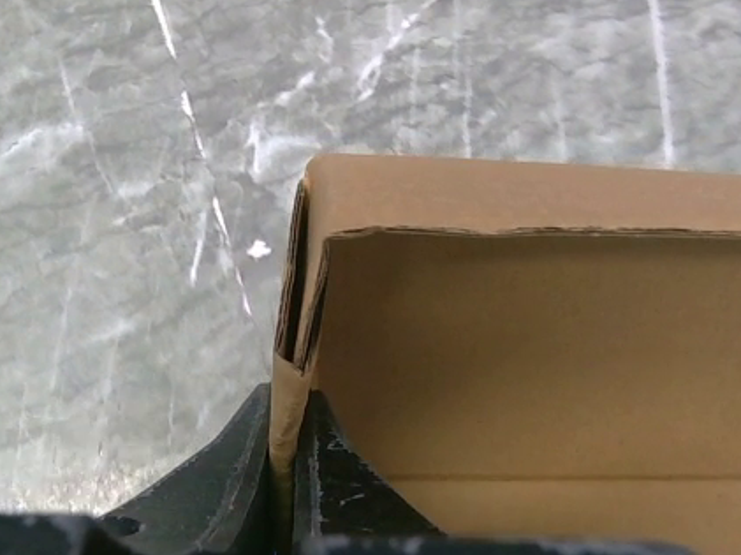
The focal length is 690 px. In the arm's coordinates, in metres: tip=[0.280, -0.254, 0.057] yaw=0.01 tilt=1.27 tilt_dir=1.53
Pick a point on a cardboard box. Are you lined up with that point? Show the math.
Cardboard box: at (558, 349)
Spot straight below the gripper: (292, 405)
Error right in the image: about 0.065 m
Error up in the image: about 0.017 m
Image right, in the arm's axes = (cos(yaw), sin(yaw)) = (cos(0.01), sin(0.01)) = (1.000, 0.010)
Image up, in the arm's axes = (-sin(yaw), cos(yaw)) = (-0.010, 1.000)
Move = error right * image right + error up * image up = 0.065 * (1.000, 0.010) + 0.017 * (-0.010, 1.000) = (0.065, 0.018) m
Goal = tip + move = (0.280, -0.254) + (0.065, 0.018) = (0.345, -0.236) m
Length of the move = sqrt(0.065^2 + 0.018^2) = 0.067 m
Lined up (within 0.02 m)? 0.067 >= 0.02, so no
